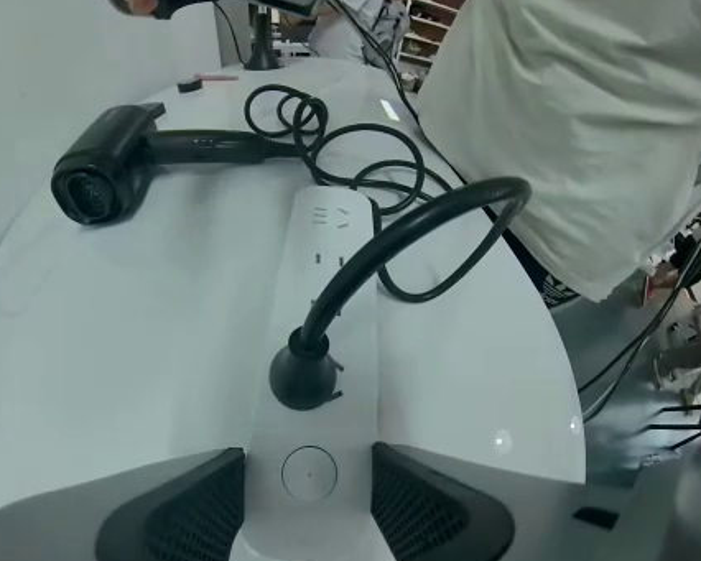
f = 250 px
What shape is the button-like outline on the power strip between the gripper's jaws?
It is a circle.
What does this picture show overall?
A gripper is positioned around a white power strip with a black plug in it, on a white table with a dark handheld device and a coiled cord.
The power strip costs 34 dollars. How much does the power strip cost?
34 dollars
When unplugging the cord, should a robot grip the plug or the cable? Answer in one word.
Plug
At what distance from the camera does the spot at (x=459, y=285) appear? Round it.
19 cm
